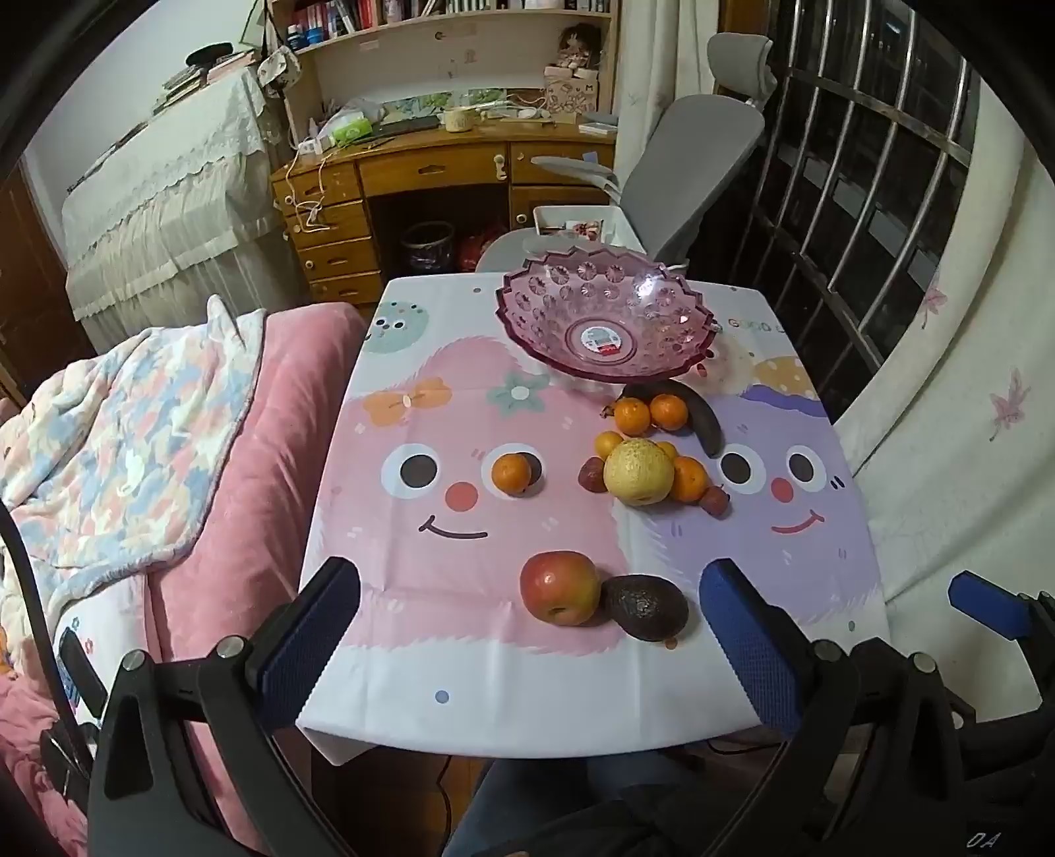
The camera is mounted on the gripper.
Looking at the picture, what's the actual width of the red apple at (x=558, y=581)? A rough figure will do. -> 7 cm
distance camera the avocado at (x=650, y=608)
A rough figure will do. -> 31 cm
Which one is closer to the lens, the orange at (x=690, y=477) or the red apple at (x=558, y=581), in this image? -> the red apple
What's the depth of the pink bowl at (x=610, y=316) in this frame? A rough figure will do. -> 56 cm
